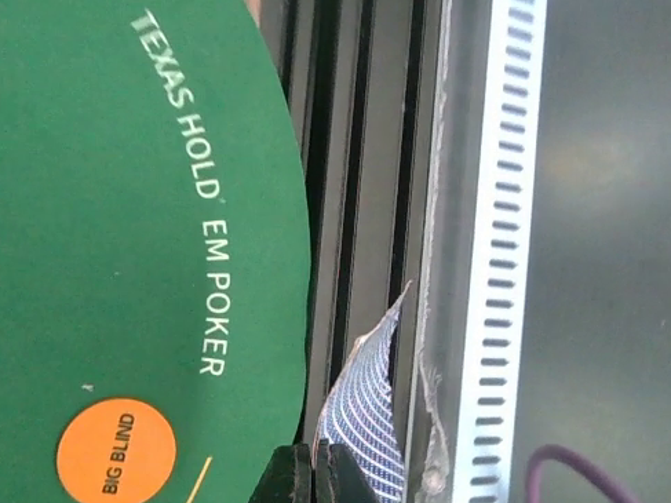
(1) I want the one farther from the camera, pixel 214,412 or pixel 500,124. Answer in JSON.
Solution: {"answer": "pixel 500,124"}
(2) From this vantage point, how far off is pixel 433,284 (cm)? Answer in JSON.
Solution: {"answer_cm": 29.0}
(3) Tell me the distance from the viewpoint to pixel 240,397. In cm, please. Answer in JSON.
Solution: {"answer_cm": 24.8}
(4) What's the z-distance of pixel 357,396 from the camera (cm)? Answer in JSON.
Solution: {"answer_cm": 11.9}
(5) how far apart pixel 214,412 and pixel 240,397
In cm, please. Answer in JSON.
Solution: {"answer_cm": 1.4}
(6) How far off is pixel 55,374 from whoever took this picture (cm)? Answer in JSON.
Solution: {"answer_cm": 21.9}
(7) Tell me the distance from the viewpoint to pixel 630,94. In cm, please. Answer in JSON.
Solution: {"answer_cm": 35.0}
